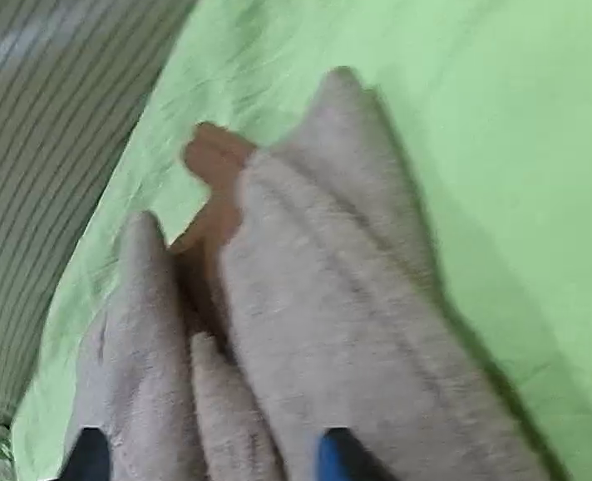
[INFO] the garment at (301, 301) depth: 6.0 in
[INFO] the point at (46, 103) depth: 12.7 in
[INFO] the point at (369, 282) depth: 5.4 in
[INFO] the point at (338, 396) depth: 5.1 in
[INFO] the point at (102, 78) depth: 12.9 in
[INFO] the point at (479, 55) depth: 5.3 in
